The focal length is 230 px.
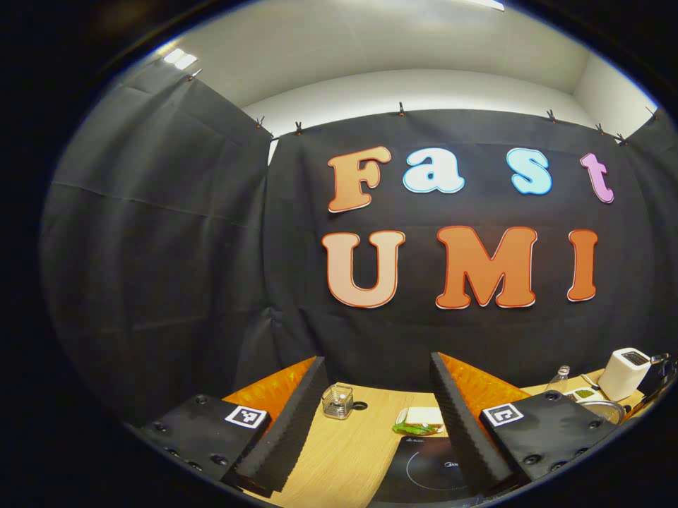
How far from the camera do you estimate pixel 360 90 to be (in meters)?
1.254

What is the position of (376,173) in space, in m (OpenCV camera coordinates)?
(0.113, -0.296, 0.675)

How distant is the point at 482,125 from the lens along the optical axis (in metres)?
0.528

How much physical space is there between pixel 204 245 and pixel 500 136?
103.6 centimetres

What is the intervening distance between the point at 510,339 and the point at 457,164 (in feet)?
2.075

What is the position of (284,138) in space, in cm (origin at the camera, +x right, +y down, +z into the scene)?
(-27.5, -60.3, 89.2)

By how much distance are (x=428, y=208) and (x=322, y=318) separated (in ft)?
1.733

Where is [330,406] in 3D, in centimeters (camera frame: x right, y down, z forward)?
(-4.2, 46.7, 47.6)

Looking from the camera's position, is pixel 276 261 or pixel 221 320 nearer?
pixel 221 320

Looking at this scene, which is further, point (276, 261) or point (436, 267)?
point (276, 261)

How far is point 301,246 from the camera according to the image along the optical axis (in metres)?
0.781

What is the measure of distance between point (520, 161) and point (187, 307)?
1117mm

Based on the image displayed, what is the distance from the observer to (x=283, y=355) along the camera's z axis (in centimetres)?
78.6

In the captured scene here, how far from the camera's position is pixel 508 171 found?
48.3cm

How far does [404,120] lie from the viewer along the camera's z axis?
0.665m

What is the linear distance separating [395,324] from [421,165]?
0.561m

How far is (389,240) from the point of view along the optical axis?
0.631m

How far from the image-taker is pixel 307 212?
784mm

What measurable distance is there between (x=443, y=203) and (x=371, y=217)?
0.727 ft

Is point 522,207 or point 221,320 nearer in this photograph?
point 522,207

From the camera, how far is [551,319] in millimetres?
405
